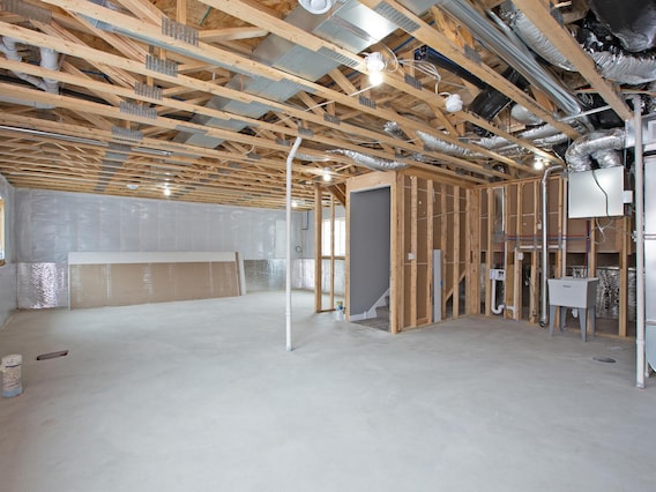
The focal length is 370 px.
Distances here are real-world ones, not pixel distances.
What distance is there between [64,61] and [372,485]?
368cm

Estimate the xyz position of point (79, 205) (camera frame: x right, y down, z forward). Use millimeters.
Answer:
(-5680, -938, 8634)

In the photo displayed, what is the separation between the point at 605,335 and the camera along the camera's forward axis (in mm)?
5217

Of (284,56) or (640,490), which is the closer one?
(640,490)

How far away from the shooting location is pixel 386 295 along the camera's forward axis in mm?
6884

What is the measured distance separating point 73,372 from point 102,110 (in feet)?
8.60

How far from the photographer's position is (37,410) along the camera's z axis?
2.96 metres

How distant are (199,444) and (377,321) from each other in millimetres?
4181

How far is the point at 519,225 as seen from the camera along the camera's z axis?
20.6 ft

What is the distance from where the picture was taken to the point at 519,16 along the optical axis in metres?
2.22

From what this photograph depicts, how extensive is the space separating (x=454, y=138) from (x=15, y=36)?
3.82 metres

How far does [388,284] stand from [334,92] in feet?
14.8

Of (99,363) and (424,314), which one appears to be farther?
(424,314)

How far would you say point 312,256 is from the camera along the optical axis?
11.8 meters

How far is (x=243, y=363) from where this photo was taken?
405 centimetres

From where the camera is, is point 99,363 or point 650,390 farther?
point 99,363

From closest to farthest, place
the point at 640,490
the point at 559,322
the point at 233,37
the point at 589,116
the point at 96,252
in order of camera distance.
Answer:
the point at 640,490
the point at 233,37
the point at 589,116
the point at 559,322
the point at 96,252

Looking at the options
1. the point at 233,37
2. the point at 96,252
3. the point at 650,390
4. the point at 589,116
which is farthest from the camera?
the point at 96,252

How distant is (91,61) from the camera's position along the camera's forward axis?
2.71 meters

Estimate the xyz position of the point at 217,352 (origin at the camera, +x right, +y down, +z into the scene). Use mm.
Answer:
(-1319, 1283, 4469)

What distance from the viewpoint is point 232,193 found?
28.8 ft

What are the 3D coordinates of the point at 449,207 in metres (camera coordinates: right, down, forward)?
(2.21, -0.70, 6.55)

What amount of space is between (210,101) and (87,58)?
48.0 inches
